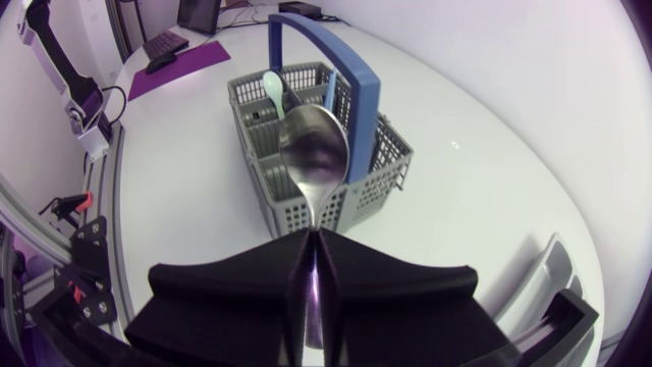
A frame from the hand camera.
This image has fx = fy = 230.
<question>What is the depth separation between the surface at (490, 61) and the surface at (242, 49), the farther of the two?
a) 8 inches b) 21 inches c) 13 inches</question>
<answer>a)</answer>
<question>Where along the depth axis is the surface at (458, 47), counting from the camera?
a) 20 inches b) 13 inches</question>
<answer>a)</answer>
<question>Is it the surface at (419, 114) or the surface at (354, 68) that's farther from the camera?
a) the surface at (419, 114) b) the surface at (354, 68)</question>
<answer>a)</answer>
